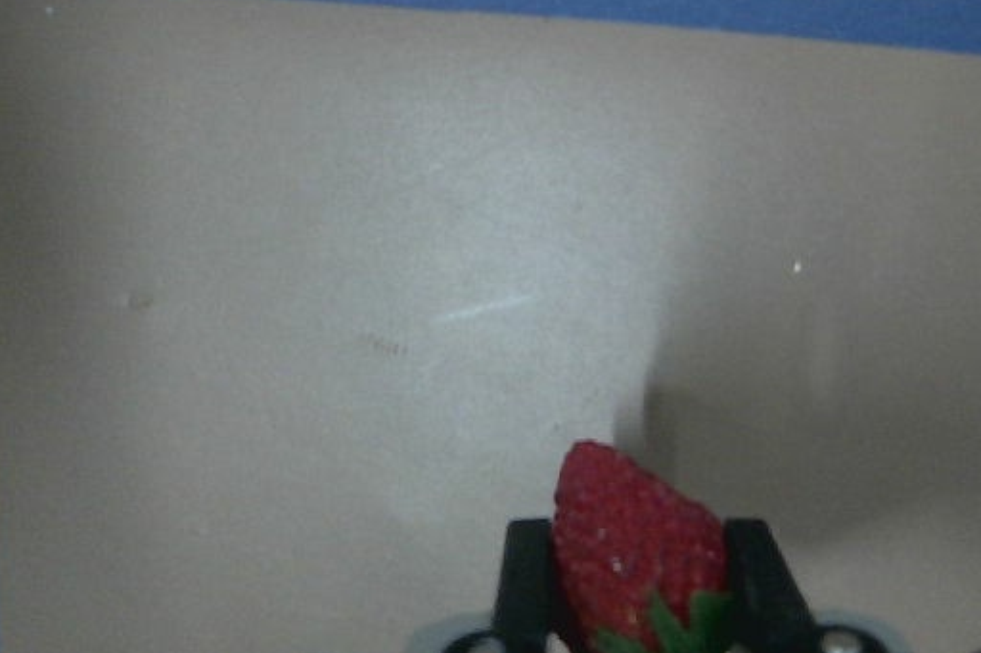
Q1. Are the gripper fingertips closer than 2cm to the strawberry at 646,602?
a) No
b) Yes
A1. a

